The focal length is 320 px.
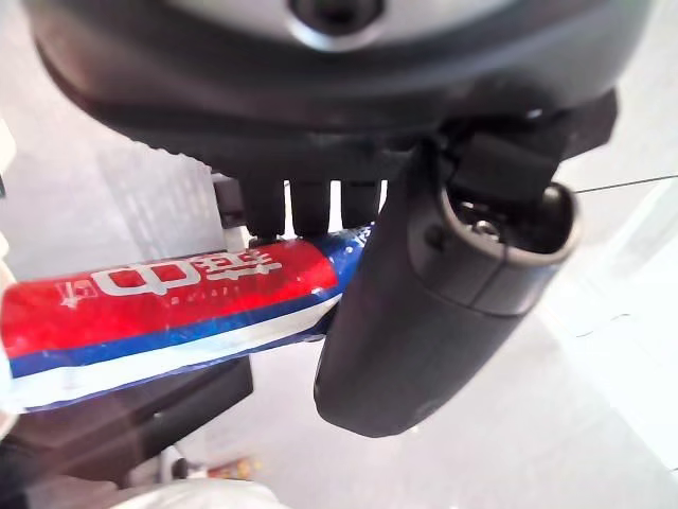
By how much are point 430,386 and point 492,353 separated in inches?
0.64

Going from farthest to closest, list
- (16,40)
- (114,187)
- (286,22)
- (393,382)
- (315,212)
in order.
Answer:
(114,187)
(16,40)
(315,212)
(393,382)
(286,22)

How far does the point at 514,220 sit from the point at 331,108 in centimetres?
3.8

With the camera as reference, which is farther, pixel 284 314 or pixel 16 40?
pixel 16 40

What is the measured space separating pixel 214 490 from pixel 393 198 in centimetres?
72.8

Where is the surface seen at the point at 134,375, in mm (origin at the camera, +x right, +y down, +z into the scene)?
(-52, 28, 80)

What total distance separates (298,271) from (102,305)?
53mm

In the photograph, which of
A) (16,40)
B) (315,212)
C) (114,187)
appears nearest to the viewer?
(315,212)

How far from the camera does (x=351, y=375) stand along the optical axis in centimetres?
8.2

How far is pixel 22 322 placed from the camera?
2.74 inches

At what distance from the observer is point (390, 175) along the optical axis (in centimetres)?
8.5

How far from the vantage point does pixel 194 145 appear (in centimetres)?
6.4

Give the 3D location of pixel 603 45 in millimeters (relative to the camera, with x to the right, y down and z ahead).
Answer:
(36, -30, 44)

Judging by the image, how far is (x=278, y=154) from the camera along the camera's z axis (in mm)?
69

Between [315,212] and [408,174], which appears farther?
[315,212]

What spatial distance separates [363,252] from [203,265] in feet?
0.175

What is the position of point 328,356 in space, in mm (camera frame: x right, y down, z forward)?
(-3, 26, 89)

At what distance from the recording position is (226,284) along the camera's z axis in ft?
0.311

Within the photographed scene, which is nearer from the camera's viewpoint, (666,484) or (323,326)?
(323,326)

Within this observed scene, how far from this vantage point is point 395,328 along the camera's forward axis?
0.223 ft

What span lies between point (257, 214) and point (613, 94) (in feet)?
0.350

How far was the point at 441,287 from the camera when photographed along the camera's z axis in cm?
6.0

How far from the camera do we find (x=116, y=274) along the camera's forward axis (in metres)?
0.091
